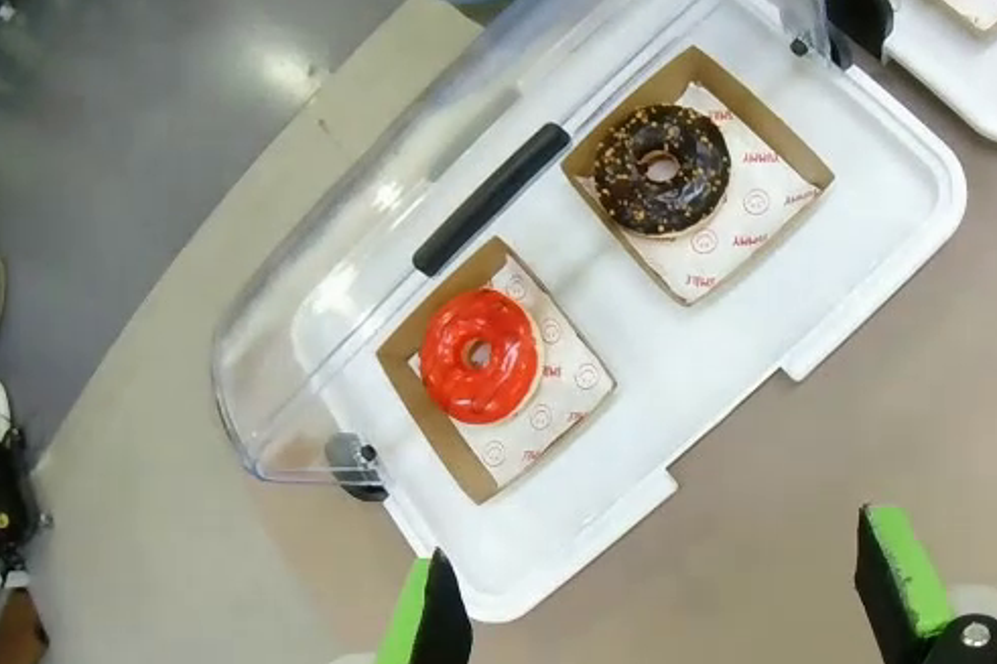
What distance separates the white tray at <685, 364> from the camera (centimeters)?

47.9 centimeters.

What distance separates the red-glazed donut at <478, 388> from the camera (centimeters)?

49.3 centimeters.

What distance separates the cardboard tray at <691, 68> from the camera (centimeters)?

49.3 centimeters.

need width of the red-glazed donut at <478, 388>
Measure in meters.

0.086 meters.

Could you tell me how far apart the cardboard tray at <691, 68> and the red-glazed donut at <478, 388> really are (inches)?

10.5 inches.

